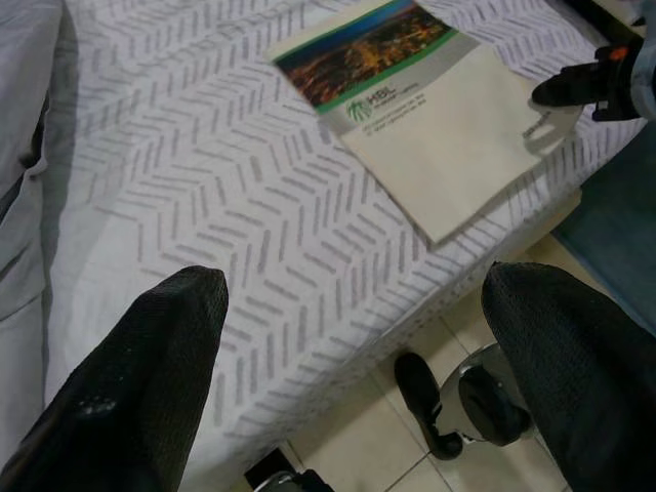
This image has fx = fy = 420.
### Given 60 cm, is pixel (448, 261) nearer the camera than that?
Yep

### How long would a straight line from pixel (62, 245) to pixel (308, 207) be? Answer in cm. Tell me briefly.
20.1 cm or so.

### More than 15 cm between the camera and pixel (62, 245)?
Yep

